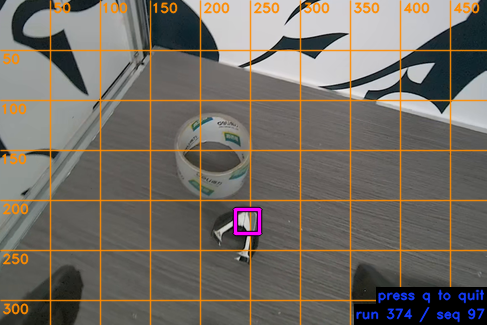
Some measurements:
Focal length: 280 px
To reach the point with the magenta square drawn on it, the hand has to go right.
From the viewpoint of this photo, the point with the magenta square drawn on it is 11.9 in away.
